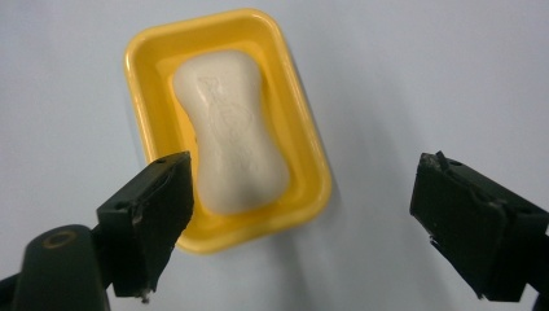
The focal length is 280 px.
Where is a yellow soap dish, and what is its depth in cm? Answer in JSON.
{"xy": [242, 30], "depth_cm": 17.3}
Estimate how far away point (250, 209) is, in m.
0.150
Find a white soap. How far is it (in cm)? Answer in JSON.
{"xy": [242, 169], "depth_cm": 14.5}
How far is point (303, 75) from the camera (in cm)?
20.3
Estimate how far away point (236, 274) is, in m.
0.177
